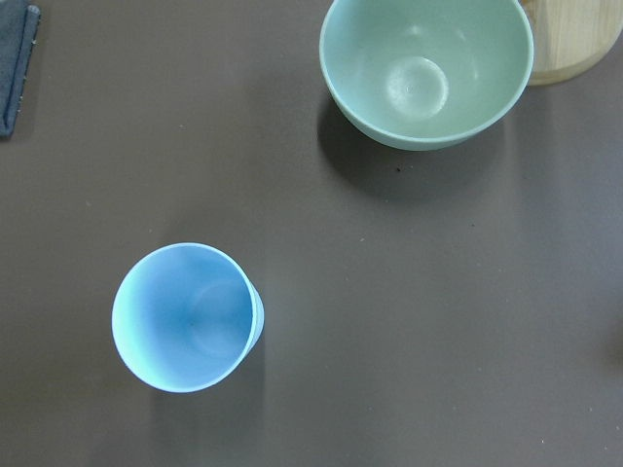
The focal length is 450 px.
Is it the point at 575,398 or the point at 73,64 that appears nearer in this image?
the point at 575,398

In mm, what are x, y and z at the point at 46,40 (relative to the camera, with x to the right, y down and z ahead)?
(-224, -161, 377)

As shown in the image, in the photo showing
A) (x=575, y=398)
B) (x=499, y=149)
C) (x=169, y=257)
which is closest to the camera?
(x=169, y=257)

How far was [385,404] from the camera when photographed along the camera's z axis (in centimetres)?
29.8

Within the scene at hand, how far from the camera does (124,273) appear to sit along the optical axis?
33.0 cm

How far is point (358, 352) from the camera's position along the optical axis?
0.306 meters

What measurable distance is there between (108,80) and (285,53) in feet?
0.477

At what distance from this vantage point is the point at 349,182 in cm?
33.1

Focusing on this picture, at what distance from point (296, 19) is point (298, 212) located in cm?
16.0

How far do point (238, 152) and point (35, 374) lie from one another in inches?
8.51

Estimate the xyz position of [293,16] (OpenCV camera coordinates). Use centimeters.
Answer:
(-1.6, -17.5, 36.4)

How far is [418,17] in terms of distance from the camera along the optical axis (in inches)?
12.94

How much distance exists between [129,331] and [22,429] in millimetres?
145

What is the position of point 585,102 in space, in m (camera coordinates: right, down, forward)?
(0.201, -0.096, 0.331)

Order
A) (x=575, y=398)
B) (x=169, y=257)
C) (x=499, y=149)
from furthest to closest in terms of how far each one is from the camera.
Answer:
(x=499, y=149), (x=575, y=398), (x=169, y=257)

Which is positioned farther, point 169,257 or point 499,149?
point 499,149

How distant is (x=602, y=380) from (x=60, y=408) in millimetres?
365

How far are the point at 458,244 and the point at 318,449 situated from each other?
0.167 meters

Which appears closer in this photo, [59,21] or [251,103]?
[251,103]

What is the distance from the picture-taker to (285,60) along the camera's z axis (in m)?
0.356

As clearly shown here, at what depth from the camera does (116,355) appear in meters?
0.318

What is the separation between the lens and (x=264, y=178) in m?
0.337

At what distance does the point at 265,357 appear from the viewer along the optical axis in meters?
0.310
